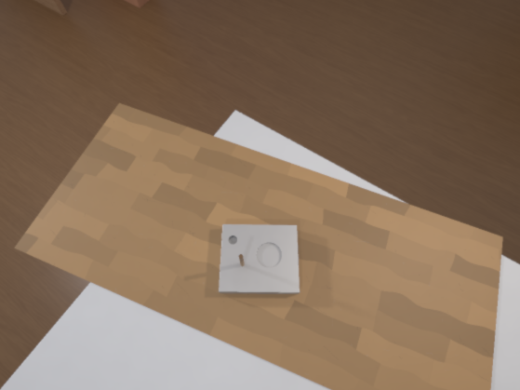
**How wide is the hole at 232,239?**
1.1 cm

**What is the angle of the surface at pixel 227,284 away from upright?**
90°

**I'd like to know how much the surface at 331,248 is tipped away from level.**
0°

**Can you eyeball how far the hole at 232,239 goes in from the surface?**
1.0 cm

